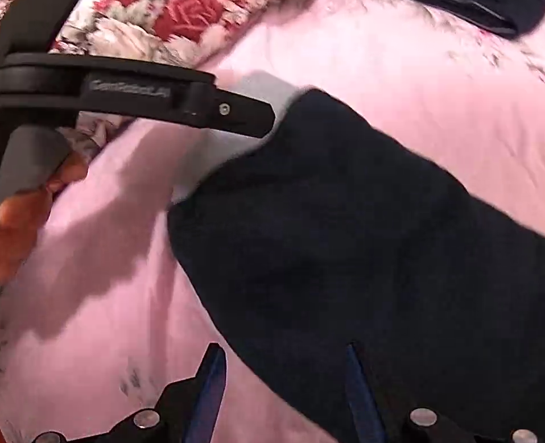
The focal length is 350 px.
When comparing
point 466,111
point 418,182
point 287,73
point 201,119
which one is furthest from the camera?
point 287,73

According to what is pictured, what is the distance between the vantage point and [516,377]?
0.416 ft

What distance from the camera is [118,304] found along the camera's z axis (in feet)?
0.648

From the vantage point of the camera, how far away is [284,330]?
0.531 feet

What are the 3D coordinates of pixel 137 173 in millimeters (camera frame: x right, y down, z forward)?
(-107, -40, 264)

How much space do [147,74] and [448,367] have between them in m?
0.178

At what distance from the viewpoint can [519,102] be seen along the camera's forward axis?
0.772 ft

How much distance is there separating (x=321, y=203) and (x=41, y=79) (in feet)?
0.499

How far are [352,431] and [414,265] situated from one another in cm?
8.8

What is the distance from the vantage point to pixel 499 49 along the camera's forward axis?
0.275 m

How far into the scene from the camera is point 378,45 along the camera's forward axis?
0.299m

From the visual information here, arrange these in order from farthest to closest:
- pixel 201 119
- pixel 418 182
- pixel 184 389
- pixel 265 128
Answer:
pixel 418 182 → pixel 265 128 → pixel 201 119 → pixel 184 389

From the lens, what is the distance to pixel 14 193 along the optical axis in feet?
0.436

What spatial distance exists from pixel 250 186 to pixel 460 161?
14.4cm

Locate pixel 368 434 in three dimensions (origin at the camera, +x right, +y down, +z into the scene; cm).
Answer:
(2.5, 5.5, 7.6)

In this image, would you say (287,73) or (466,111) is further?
(287,73)

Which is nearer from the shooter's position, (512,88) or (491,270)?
(491,270)

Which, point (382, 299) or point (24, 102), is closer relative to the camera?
point (24, 102)

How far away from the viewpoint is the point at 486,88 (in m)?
0.249

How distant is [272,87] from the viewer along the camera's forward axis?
0.197 metres

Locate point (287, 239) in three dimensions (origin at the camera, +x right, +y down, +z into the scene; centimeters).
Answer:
(0.8, 1.0, 18.5)

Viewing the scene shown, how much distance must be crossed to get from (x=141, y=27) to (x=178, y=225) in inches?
8.04

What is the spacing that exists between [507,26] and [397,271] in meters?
0.330
